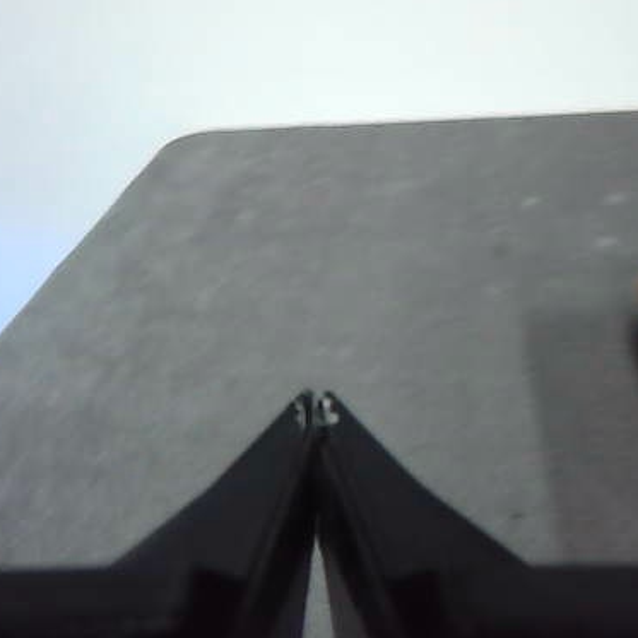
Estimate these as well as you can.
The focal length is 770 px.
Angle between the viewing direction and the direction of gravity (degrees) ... 56
